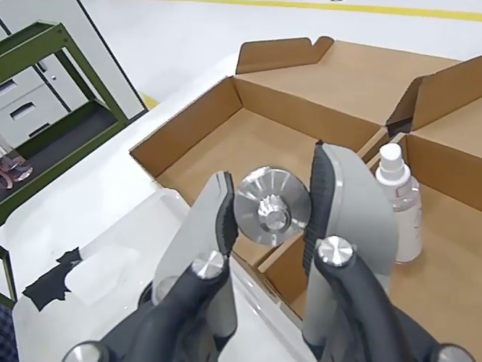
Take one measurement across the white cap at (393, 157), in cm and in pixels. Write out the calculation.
True size ≈ 3.2 cm
Edges: (393, 143), (393, 184)
Size in pixels = 184 - 143 = 41 px
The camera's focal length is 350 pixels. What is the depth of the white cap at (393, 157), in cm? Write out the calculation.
Depth = focal length * true size / size in pixels = 350 * 3.2 / 41 = 27.3 cm
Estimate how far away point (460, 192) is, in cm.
35.6
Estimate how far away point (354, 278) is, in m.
0.08
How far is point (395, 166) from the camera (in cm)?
25.8
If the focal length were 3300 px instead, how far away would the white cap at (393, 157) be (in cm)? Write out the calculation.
Depth = focal length * true size / size in pixels = 3300 * 3.2 / 41 = 257.6 cm
